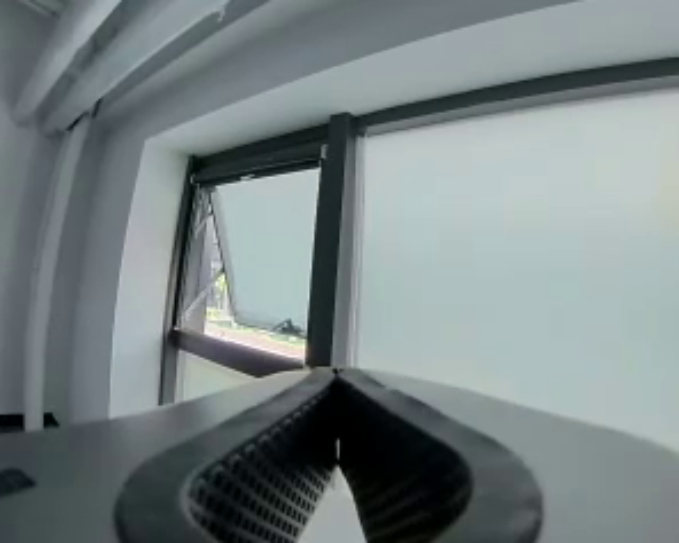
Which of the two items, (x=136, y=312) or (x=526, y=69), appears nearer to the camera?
(x=526, y=69)

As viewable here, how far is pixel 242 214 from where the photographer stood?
5.141ft

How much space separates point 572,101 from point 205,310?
5.572ft

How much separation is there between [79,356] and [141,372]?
522 mm

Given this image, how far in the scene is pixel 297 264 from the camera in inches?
56.26

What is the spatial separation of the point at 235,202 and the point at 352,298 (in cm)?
82.8

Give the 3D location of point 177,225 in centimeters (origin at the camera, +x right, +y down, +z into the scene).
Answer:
(-76.3, -19.6, 154.0)

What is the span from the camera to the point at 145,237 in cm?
141.8

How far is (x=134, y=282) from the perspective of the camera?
139.4 centimetres

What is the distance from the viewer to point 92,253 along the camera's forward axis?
5.195 feet

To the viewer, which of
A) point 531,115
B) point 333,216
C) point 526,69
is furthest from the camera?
point 333,216

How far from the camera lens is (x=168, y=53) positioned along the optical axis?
43.20 inches

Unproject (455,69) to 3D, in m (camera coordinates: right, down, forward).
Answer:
(0.301, -0.503, 0.758)

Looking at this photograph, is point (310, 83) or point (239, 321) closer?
point (310, 83)

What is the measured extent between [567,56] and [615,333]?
2.213ft

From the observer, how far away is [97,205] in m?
1.615

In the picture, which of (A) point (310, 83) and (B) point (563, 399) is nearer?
(B) point (563, 399)

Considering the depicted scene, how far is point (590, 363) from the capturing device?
746 millimetres

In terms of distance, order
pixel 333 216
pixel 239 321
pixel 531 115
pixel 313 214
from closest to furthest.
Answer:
pixel 531 115 < pixel 333 216 < pixel 313 214 < pixel 239 321

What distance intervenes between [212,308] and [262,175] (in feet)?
2.473

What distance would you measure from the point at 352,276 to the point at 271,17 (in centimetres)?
85.3

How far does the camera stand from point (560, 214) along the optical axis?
31.14 inches

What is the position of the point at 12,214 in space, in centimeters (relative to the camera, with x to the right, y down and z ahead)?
(-192.1, -24.0, 157.5)
